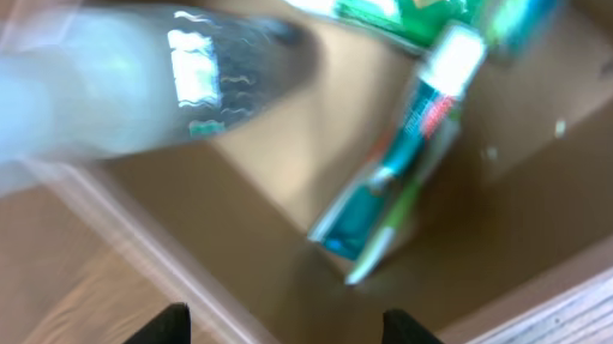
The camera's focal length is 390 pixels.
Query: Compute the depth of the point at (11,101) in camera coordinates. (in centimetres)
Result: 7 centimetres.
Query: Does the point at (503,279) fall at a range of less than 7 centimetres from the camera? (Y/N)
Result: N.
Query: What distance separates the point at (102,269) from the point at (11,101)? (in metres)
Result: 0.28 metres.
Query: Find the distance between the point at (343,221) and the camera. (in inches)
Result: 9 inches.
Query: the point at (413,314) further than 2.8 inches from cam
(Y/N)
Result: Y.
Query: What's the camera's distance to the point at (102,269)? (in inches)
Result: 12 inches.
